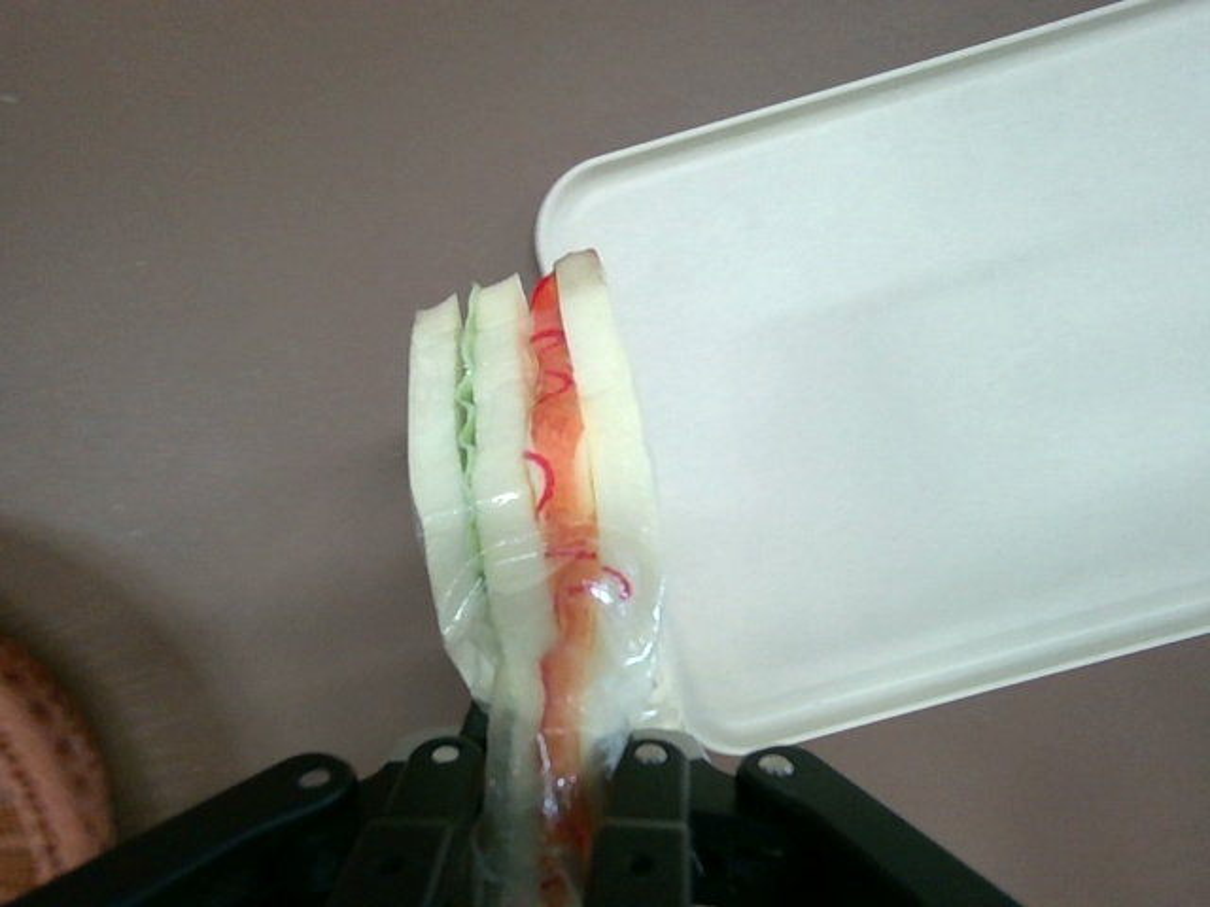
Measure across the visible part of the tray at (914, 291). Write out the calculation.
Real size ≈ 27.0 cm
Edges: (860, 84), (1035, 677)
Size in the image = √((1035 − 860)² + (677 − 84)²) = 618 px
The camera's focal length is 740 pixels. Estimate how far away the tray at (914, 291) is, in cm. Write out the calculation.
Distance = focal length × real size / size in the image = 740 × 27.0 / 618 = 32.3 cm
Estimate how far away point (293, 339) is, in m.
0.324
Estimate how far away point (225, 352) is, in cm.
32.5
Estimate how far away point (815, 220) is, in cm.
31.4
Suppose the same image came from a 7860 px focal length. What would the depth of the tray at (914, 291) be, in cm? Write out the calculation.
Distance = focal length × real size / size in the image = 7860 × 27.0 / 618 = 343.4 cm
